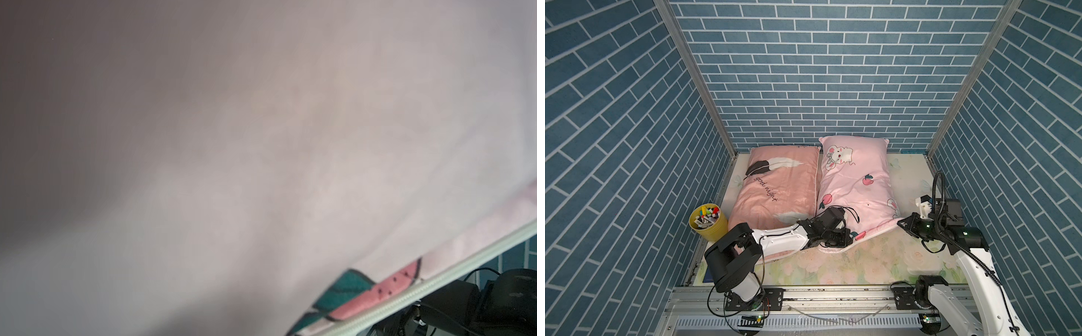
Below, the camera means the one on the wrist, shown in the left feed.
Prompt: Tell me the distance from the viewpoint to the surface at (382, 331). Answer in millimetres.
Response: Roughly 245 millimeters

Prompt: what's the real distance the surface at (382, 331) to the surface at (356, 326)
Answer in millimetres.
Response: Roughly 191 millimeters

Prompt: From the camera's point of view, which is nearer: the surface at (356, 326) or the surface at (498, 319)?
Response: The surface at (356, 326)

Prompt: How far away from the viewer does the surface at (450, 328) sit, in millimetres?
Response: Roughly 243 millimeters

